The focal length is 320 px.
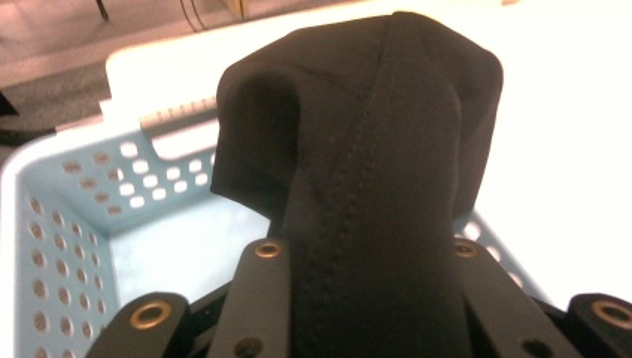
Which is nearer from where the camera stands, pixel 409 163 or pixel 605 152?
pixel 409 163

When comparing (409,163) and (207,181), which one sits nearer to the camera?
(409,163)

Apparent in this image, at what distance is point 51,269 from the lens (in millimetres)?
154

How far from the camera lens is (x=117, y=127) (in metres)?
0.18

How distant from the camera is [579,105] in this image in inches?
13.45

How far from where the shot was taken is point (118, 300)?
20.5cm

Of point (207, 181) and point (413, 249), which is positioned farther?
point (207, 181)

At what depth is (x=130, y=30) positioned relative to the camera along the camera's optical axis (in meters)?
1.34

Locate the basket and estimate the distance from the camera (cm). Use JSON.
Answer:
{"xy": [66, 224], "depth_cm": 18.1}

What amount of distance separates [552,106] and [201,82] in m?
0.37

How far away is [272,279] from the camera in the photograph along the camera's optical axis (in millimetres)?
71

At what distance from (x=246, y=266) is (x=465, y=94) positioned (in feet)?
0.26

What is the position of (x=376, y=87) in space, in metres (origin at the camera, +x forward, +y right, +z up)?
(0.088, 0.016, 0.025)

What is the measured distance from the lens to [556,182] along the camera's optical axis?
11.25 inches

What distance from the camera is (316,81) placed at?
9.4 centimetres

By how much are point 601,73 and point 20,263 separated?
539 millimetres

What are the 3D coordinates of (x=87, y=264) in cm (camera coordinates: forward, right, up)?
(18.6, -13.3, -5.0)
